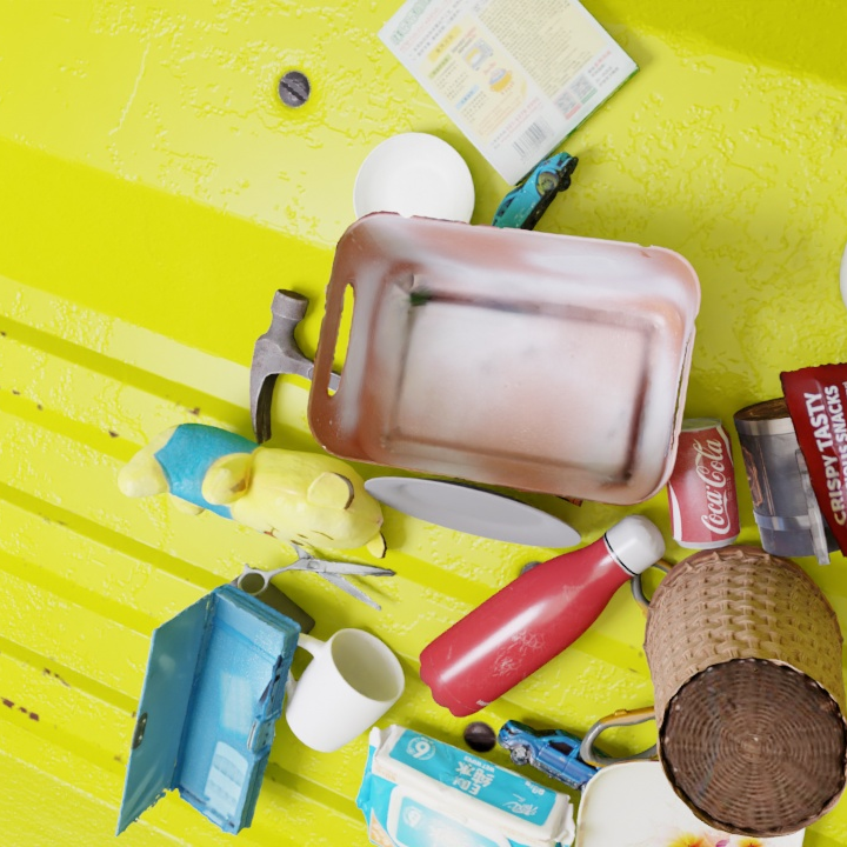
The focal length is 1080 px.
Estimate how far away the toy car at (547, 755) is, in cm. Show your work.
Edge pixels: (499, 730), (597, 771)
Actual size ≈ 9.3 cm
Apparent size = sqrt((597 - 499)^2 + (771 - 730)^2) = 106 px
Distance from the camera = focal length * actual size / apparent size = 1080 * 9.3 / 106 = 94.8 cm
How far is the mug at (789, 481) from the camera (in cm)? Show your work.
Edge pixels: (762, 401), (820, 564)
Actual size ≈ 12.9 cm
Apparent size = sqrt((820 - 762)^2 + (564 - 401)^2) = 173 px
Distance from the camera = focal length * actual size / apparent size = 1080 * 12.9 / 173 = 80.5 cm
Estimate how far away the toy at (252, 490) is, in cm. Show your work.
Edge pixels: (121, 468), (384, 539)
Actual size ≈ 23.5 cm
Apparent size = sqrt((384 - 121)^2 + (539 - 468)^2) = 272 px
Distance from the camera = focal length * actual size / apparent size = 1080 * 23.5 / 272 = 93.3 cm
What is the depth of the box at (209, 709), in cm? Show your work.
Edge pixels: (295, 622), (117, 832)
Actual size ≈ 24.2 cm
Apparent size = sqrt((295 - 117)^2 + (832 - 622)^2) = 275 px
Distance from the camera = focal length * actual size / apparent size = 1080 * 24.2 / 275 = 95.0 cm
